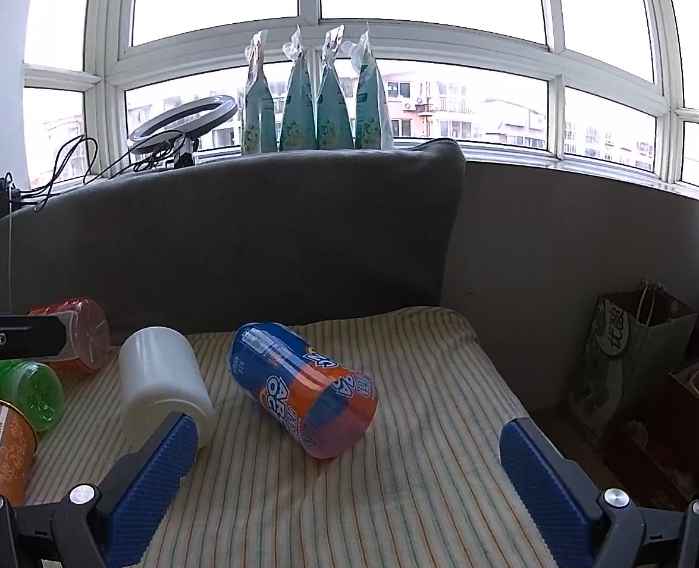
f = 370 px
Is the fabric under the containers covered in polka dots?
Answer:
No, the fabric has stripes, not polka dots.
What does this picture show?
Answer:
A robot gripper is over a striped seat with several containers lying on it, in front of a dark grey backrest and a row of windows.
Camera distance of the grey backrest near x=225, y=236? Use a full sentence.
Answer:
Looking through the camera, the grey backrest near x=225, y=236 is about 40.4cm away.
